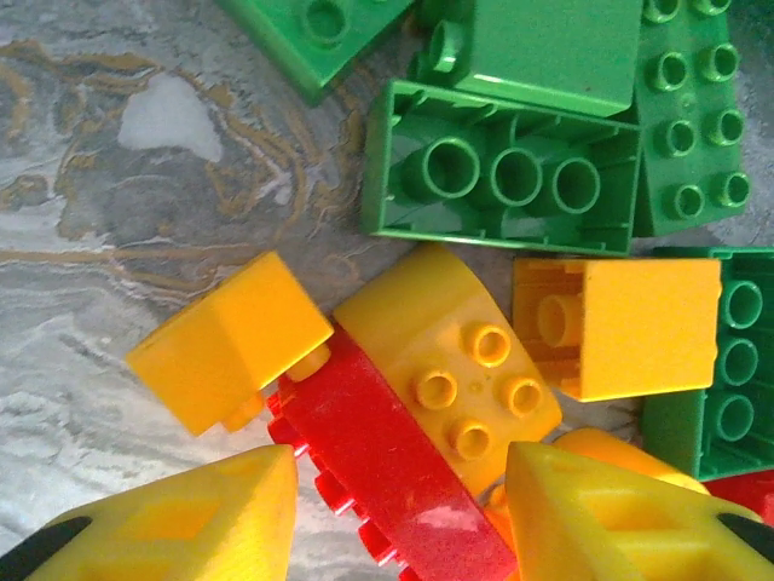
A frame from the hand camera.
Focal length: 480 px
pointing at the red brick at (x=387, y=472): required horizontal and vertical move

2 mm to the left, 3 mm down

